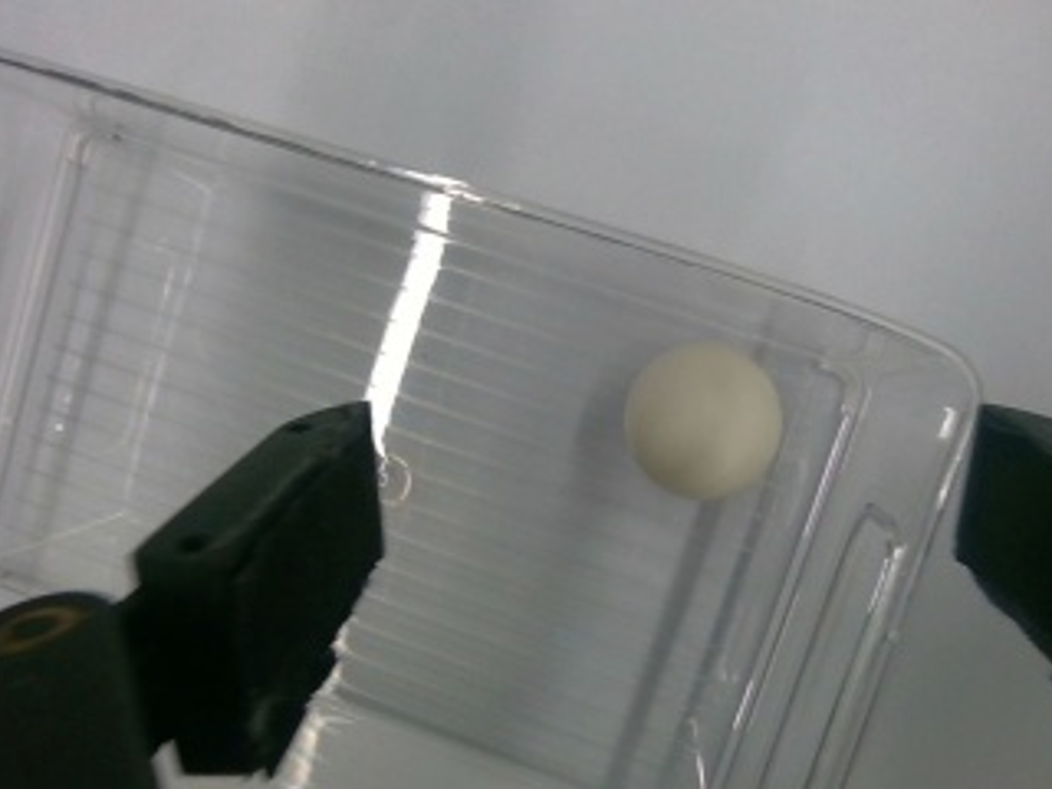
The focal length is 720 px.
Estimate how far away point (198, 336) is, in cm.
22.7
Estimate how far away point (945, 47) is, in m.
0.204
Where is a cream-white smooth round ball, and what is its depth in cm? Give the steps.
Location: (701, 419)
Edges: (703, 343), (703, 498)
Apparent size = 498 − 343 = 155 px
Physical size ≈ 4.0 cm
Depth = focal length × physical size / apparent size = 720 × 4.0 / 155 = 18.6 cm
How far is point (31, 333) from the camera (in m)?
0.233
